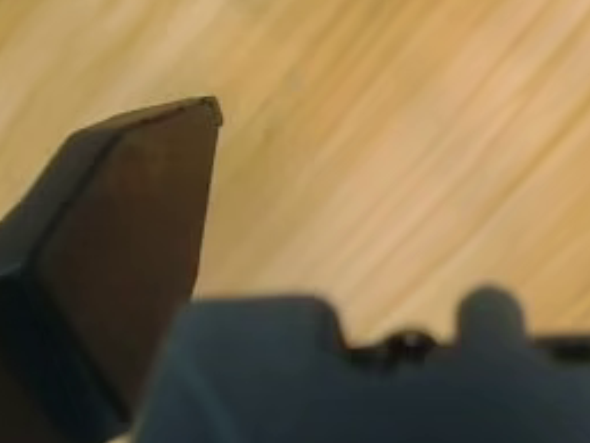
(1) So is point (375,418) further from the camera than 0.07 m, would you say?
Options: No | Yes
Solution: No
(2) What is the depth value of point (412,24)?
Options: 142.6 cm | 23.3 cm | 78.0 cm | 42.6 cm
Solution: 23.3 cm
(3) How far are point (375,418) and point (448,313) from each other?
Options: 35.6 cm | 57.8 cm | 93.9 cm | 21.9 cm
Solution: 21.9 cm
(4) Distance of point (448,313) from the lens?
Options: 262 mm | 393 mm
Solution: 262 mm
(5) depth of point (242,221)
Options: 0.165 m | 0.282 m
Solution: 0.282 m
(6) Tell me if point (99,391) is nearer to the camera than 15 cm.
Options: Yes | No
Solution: Yes
